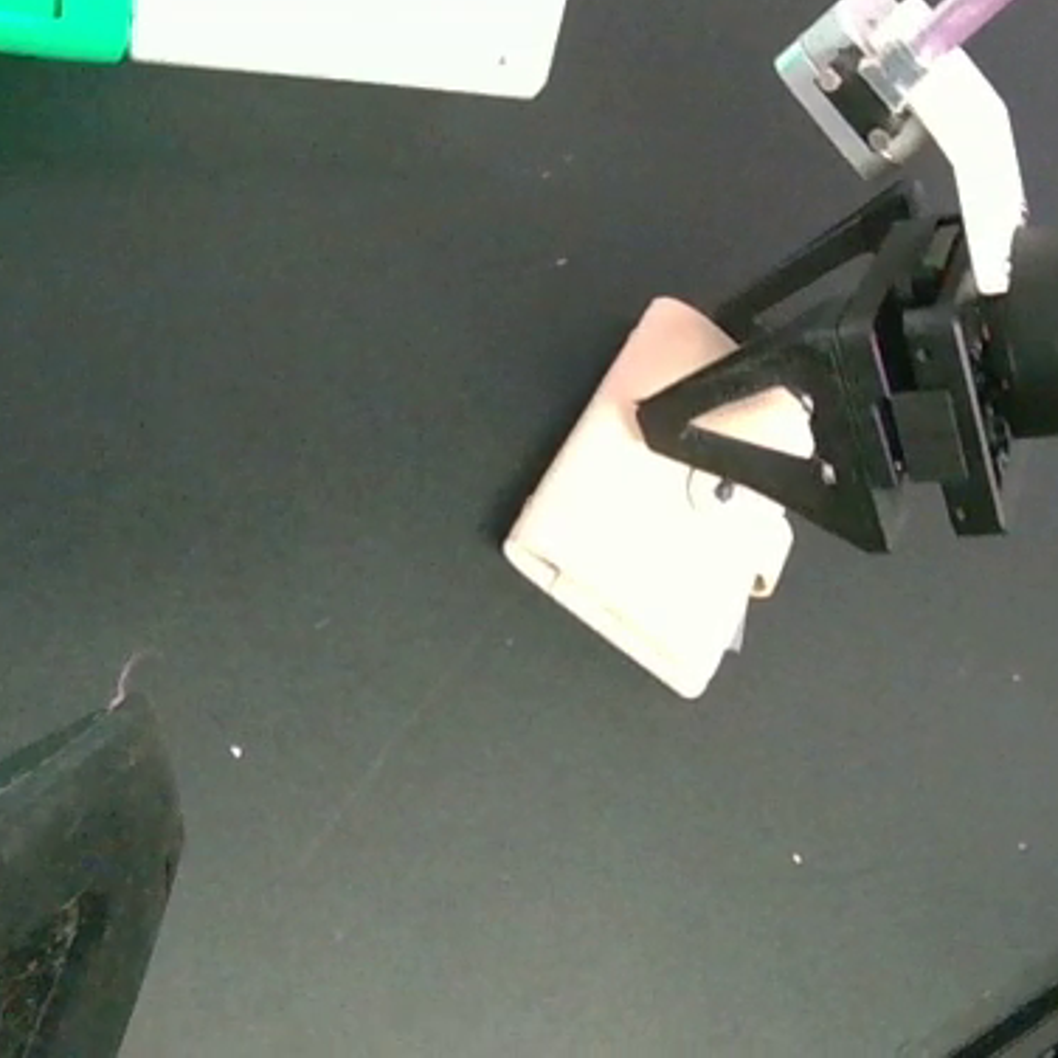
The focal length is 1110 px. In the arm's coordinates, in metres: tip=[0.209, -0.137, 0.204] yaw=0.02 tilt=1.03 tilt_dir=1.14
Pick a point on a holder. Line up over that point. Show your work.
Holder: at (634, 530)
Going straight down, the gripper lands at: (156, 843)
Error right in the picture ≈ 0.114 m
Error up in the picture ≈ 0.091 m
Picture right, in the arm's axes = (cos(yaw), sin(yaw)) = (cos(0.02), sin(0.02)) = (1.000, 0.020)
Picture up, in the arm's axes = (-sin(yaw), cos(yaw)) = (-0.020, 1.000)
Move = error right × picture right + error up × picture up = 0.114 × (1.000, 0.020) + 0.091 × (-0.020, 1.000) = (0.112, 0.093) m
New position = tip + move = (0.209, -0.137) + (0.112, 0.093) = (0.321, -0.044) m
Distance to move = √(0.112² + 0.093²) = 0.146 m
Already lined up (within 0.02 m)? 0.146 ≥ 0.02, so no
